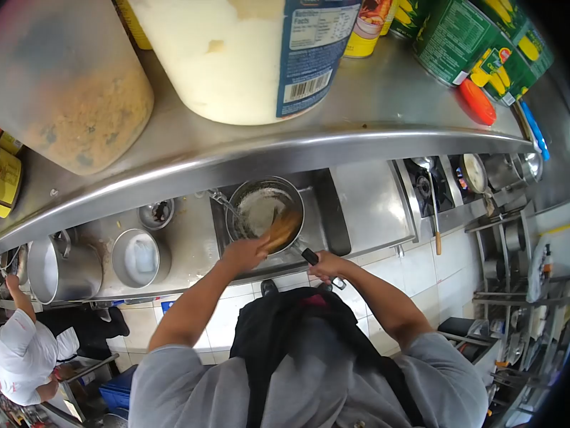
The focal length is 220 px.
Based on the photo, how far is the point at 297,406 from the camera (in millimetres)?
174

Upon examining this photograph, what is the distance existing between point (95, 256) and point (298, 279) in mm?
1182

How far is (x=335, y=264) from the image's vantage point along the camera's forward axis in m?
0.566

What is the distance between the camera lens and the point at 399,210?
78.3cm

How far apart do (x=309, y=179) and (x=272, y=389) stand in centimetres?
87.4

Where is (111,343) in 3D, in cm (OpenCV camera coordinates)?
(-131.5, 101.1, 107.3)

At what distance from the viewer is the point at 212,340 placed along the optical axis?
127.5cm

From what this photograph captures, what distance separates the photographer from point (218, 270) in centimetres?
50.7

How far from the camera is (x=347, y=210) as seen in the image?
30.39 inches

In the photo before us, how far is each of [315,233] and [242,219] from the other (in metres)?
0.373

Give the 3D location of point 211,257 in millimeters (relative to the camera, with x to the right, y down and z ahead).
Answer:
(-244, 144, 695)

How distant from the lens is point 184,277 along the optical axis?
66.8cm

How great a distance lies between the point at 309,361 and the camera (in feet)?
0.866

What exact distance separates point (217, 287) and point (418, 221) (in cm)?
84.4

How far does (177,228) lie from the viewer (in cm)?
69.1

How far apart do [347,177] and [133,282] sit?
2.780 ft

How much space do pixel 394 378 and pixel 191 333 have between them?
37.4 centimetres

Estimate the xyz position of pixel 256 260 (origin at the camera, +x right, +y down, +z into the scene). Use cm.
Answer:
(-7.5, 12.6, 58.6)
